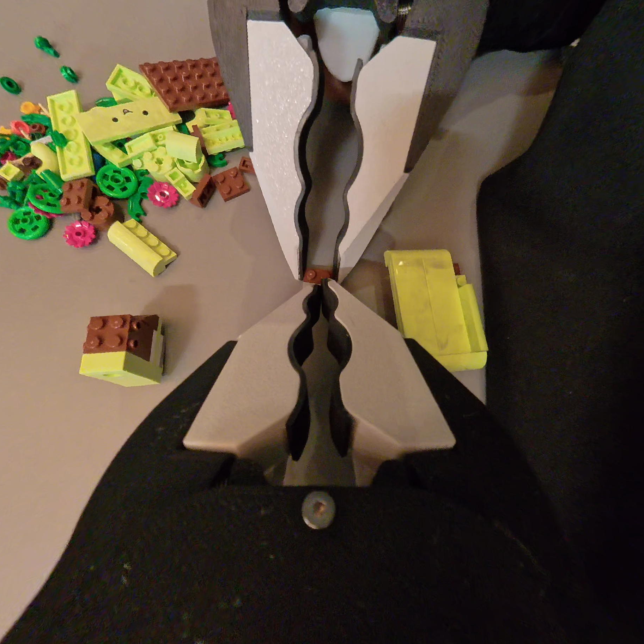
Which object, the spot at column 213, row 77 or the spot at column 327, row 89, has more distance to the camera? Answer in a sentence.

When the spot at column 213, row 77 and the spot at column 327, row 89 are compared by camera distance, the farther is the spot at column 213, row 77.

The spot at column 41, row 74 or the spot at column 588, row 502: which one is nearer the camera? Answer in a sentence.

Of the spot at column 41, row 74 and the spot at column 588, row 502, the camera is closer to the spot at column 588, row 502.

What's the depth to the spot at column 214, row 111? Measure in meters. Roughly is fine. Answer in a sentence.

The spot at column 214, row 111 lies at roughly 0.16 m from the camera.

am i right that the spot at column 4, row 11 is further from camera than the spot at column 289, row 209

yes

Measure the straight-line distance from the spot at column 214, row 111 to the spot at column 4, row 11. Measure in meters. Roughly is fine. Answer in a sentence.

The real-world distance between the spot at column 214, row 111 and the spot at column 4, row 11 is approximately 0.15 m.

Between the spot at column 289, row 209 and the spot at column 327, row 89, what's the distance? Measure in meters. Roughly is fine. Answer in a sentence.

The real-world distance between the spot at column 289, row 209 and the spot at column 327, row 89 is approximately 0.07 m.

